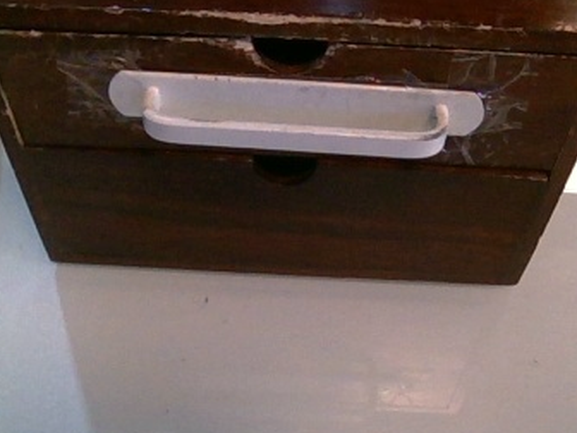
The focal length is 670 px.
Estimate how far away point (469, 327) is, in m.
0.485
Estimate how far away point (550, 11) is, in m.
0.364
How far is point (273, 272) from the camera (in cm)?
52.1
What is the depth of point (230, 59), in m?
0.364
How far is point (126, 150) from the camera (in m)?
0.408
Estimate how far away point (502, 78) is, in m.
0.365
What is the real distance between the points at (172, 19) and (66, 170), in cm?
13.3
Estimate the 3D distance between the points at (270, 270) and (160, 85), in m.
0.188
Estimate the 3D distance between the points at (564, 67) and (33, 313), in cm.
36.4
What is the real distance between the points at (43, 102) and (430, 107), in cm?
22.4
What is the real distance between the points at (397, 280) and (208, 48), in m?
0.213
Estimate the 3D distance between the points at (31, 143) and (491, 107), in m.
0.279
